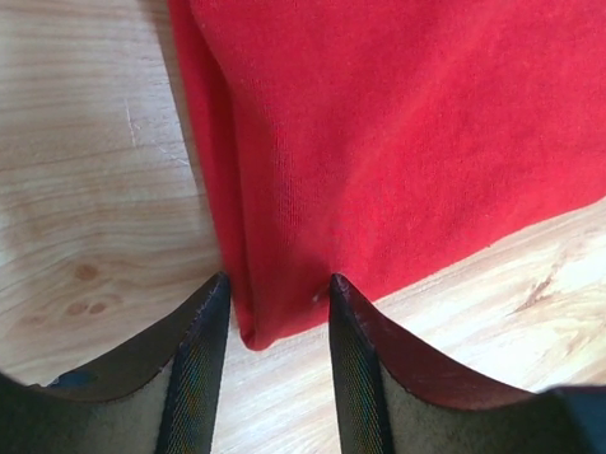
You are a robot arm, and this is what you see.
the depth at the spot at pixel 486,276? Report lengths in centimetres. 21.0 centimetres
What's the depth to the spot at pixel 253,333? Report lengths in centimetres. 15.7 centimetres
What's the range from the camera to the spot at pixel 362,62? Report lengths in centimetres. 13.9 centimetres
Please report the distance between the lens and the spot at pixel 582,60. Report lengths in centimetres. 18.2 centimetres
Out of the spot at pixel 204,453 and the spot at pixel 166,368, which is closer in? The spot at pixel 166,368
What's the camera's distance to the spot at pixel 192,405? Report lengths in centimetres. 9.4 centimetres
